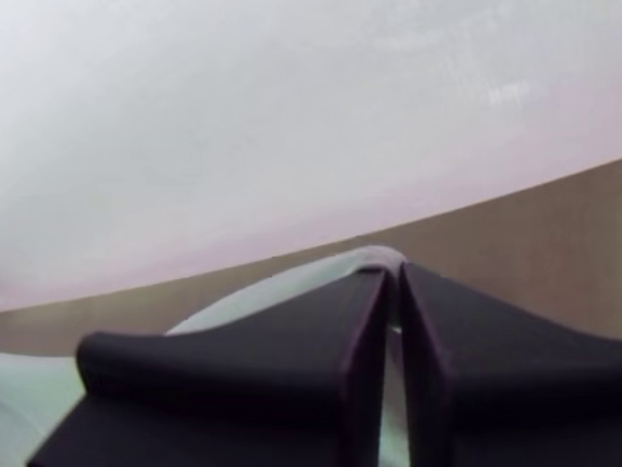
1. How far from the camera would you say the spot at column 329, row 145 is? Tell me briefly.
Maybe 19.7 centimetres.
2. Distance of the spot at column 270, row 183 from the lens? Answer in a sentence.
It's roughly 22.1 centimetres from the lens.
3. Between the spot at column 228, row 4 and the spot at column 182, row 288, what's the distance? Tell me briefly.
Somewhere around 17.5 centimetres.
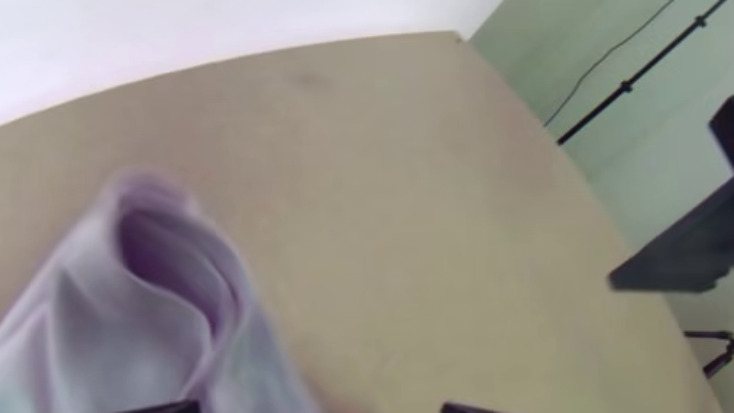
4. How far from the camera would you say the spot at column 230, row 203 is? Tell me briefly.
Maybe 29.0 centimetres.
5. Distance of the spot at column 574, row 374 from the lens? Answer in a sentence.
It's roughly 37.8 centimetres from the lens.
6. Between the spot at column 591, row 300 and the spot at column 647, row 83, what's the distance? Tell me briefly.
Somewhere around 137.5 centimetres.
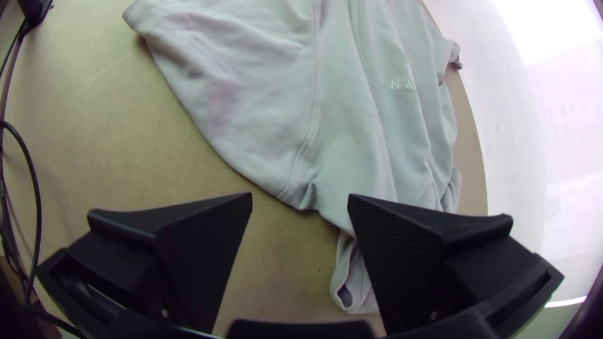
7. How far from the camera would you say the spot at column 368, row 190 is? Tell me briefly.
Maybe 15.0 centimetres.
8. Distance of the spot at column 239, row 58 from the lens? Answer in a sentence.
It's roughly 15.5 centimetres from the lens.
9. Between the spot at column 239, row 58 and the spot at column 438, row 58, what's the distance? Tell me briefly.
Somewhere around 30.3 centimetres.
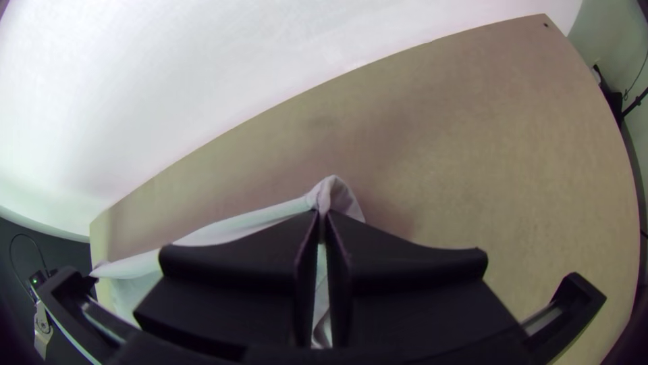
10. How far from the camera would you say the spot at column 414, row 292 is? Tell me briefly.
Maybe 3.8 centimetres.
11. Distance of the spot at column 233, row 93 from the lens? Answer in a sentence.
It's roughly 23.0 centimetres from the lens.
12. Between the spot at column 268, row 41 and the spot at column 414, row 292, what's the distance? Tell me briefly.
Somewhere around 20.8 centimetres.
